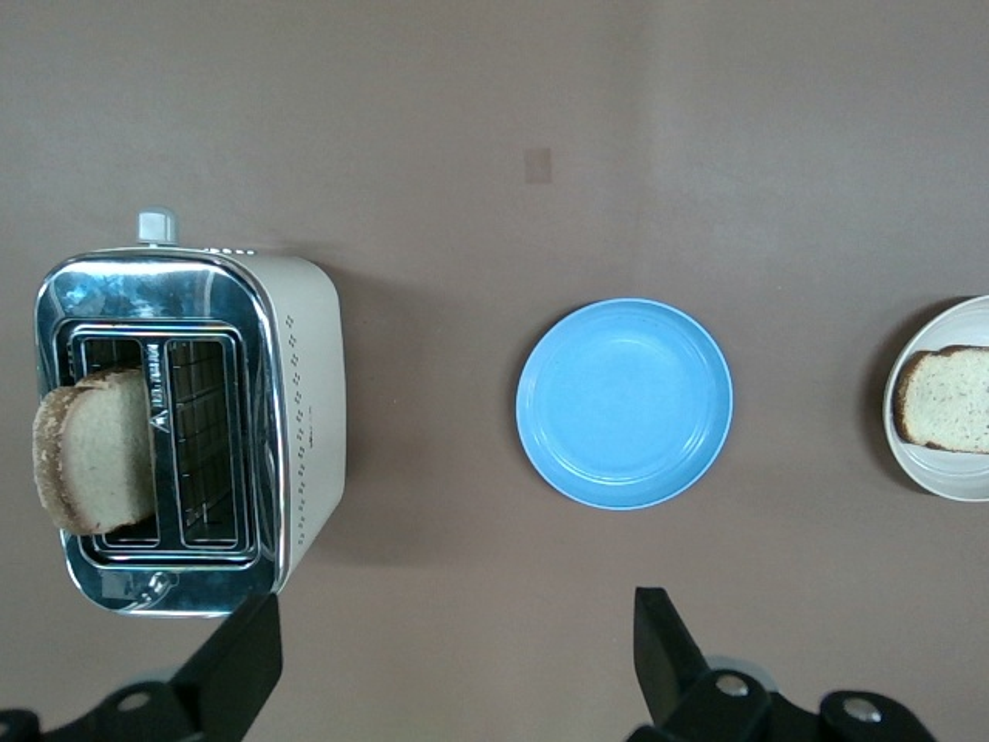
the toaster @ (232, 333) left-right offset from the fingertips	Left: 15.5 cm.
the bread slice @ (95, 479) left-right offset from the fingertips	Left: 23.7 cm.
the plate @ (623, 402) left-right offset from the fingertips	Right: 12.6 cm.
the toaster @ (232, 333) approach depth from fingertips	21.2 cm.
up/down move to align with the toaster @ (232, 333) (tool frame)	Up: 7.2 cm.
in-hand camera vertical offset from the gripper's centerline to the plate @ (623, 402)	Up: 0.4 cm.
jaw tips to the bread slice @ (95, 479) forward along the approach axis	19.6 cm.
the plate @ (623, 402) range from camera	56.1 cm.
